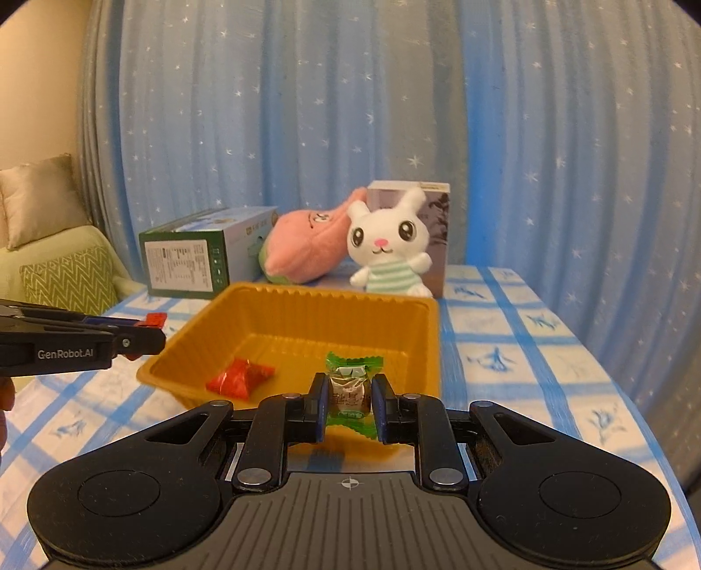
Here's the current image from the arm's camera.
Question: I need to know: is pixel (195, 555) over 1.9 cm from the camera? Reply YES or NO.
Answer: YES

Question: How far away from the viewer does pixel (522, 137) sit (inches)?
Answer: 22.6

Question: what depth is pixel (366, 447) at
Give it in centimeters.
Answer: 24.6

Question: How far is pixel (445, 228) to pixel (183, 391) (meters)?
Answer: 0.436

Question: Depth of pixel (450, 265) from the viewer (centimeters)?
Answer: 70.1

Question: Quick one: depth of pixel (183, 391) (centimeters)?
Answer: 24.6

